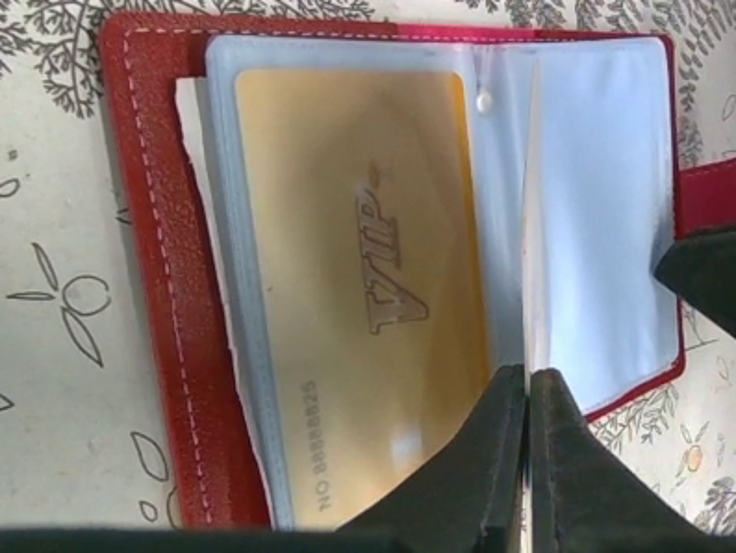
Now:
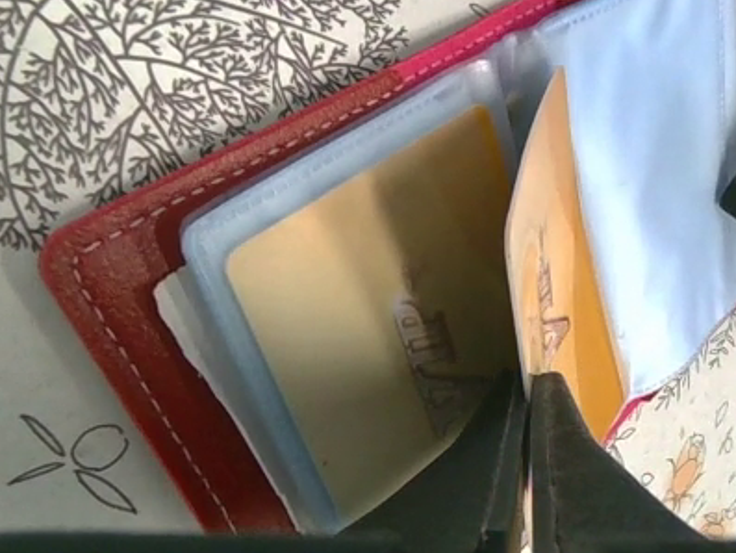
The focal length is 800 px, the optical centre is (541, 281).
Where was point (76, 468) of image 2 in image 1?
[63, 306]
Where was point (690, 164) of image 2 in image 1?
[626, 222]
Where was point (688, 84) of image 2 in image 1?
[625, 155]
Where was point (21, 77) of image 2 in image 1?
out of view
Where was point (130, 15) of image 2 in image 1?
out of view
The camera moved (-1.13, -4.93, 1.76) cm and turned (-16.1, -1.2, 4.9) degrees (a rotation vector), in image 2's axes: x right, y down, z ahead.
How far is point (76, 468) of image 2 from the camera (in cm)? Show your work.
Same point in image 1: (63, 306)
Lens distortion: small
Corrected for the turn = (63, 306) rotated by (16.1, 1.2, -4.9) degrees = (69, 120)
Parallax in y = 120 - 468 = -348 px
Pixels from centre = 120 - 281 = -161 px
Depth = (focal length · move down - pixels from centre · move ahead) / parallax = (800 · (-4.93) - (-161) · 1.76) / (-348) = (-3944 - (-283.36)) / (-348) = -3660.64 / (-348) = 10.5 cm
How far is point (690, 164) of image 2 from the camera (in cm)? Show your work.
Same point in image 1: (626, 222)
Lens distortion: small
Corrected for the turn = (626, 222) rotated by (16.1, 1.2, -4.9) degrees = (633, -24)
Parallax in y = -24 - 164 = -188 px
Pixels from centre = -24 - 281 = -305 px
Depth = (focal length · move down - pixels from centre · move ahead) / parallax = (800 · (-4.93) - (-305) · 1.76) / (-188) = (-3944 - (-536.8)) / (-188) = -3407.2 / (-188) = 18.1 cm
